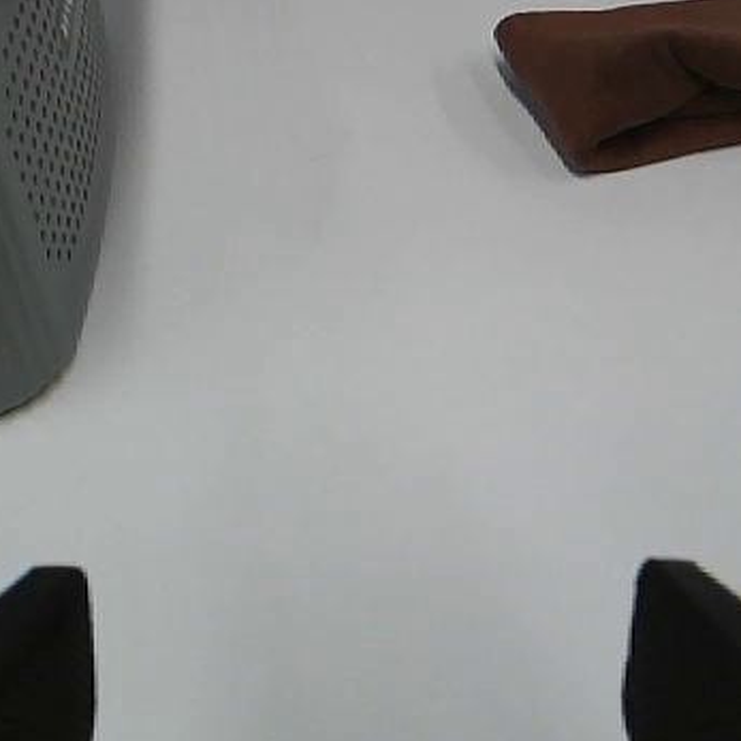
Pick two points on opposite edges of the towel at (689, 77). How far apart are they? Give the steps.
True span ≈ 8.5 cm
Opposite edges: (682, 0), (696, 151)
Span in the image = √((696 - 682)² + (151 - 0)²) = 152 px
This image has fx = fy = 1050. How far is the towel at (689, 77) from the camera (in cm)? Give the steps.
Depth = focal length × true span / span in the image = 1050 × 8.5 / 152 = 58.7 cm
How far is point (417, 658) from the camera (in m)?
0.382
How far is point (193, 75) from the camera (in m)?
0.619
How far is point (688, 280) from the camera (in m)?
0.500
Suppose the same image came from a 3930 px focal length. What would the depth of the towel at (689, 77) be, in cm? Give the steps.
Depth = focal length × true span / span in the image = 3930 × 8.5 / 152 = 219.8 cm
